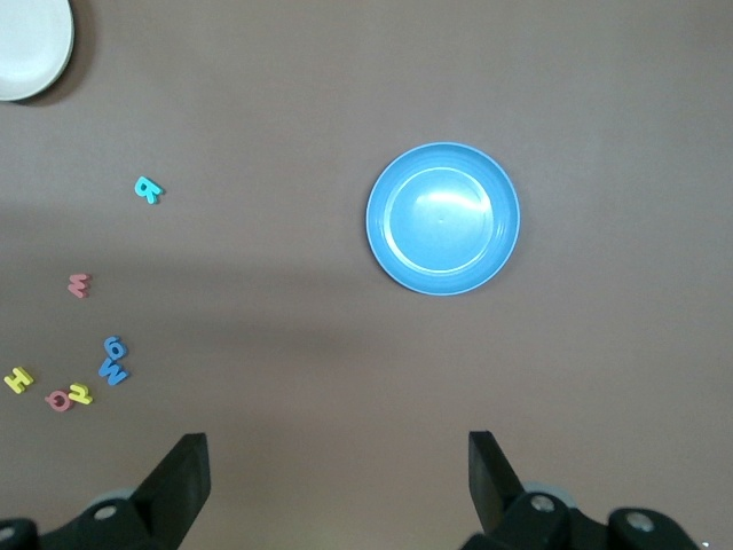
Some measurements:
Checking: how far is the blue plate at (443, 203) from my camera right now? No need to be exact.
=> The camera is 59 cm from the blue plate at (443, 203).
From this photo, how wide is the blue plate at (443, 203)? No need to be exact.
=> I'd say 20 cm.
